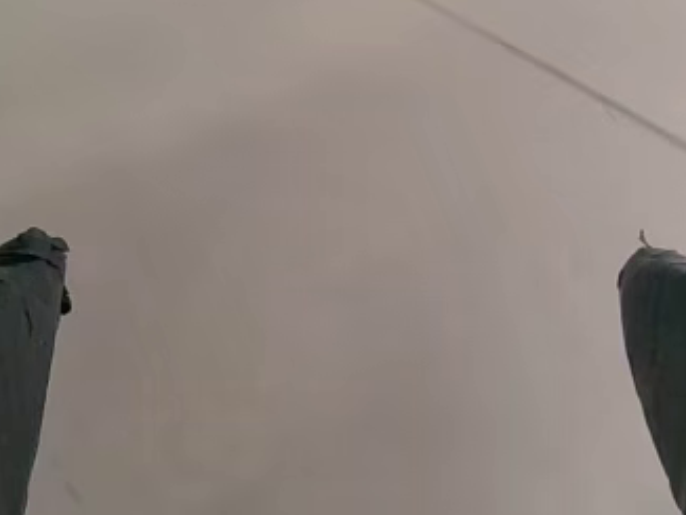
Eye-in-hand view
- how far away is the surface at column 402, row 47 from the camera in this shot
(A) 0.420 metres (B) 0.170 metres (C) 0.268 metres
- C
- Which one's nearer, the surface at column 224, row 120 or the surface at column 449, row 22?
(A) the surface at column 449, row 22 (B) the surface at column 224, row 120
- B
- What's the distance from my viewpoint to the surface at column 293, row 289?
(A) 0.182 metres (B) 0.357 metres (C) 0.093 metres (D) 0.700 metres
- A
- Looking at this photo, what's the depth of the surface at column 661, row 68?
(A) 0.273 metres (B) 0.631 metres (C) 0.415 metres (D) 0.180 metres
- A
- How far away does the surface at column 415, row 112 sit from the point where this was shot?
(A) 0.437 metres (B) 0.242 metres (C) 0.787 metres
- B
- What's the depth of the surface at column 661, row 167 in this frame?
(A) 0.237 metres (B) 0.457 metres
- A
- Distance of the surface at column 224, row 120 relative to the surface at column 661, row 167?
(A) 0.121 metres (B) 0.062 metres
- A
